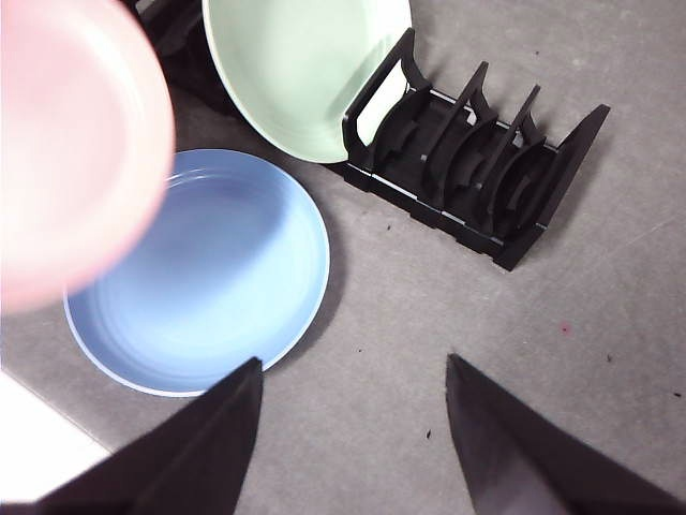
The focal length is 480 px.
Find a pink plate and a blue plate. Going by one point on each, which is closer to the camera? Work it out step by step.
Pink plate: at (70, 150), depth ≈ 27.9 cm
Blue plate: at (205, 279), depth ≈ 38.4 cm
Compare the depths: 27.9 < 38.4
Answer: pink plate
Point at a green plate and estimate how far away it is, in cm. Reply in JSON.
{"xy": [301, 70], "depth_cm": 38.8}
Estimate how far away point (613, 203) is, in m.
0.413
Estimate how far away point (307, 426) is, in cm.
34.8
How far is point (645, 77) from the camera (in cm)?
46.3
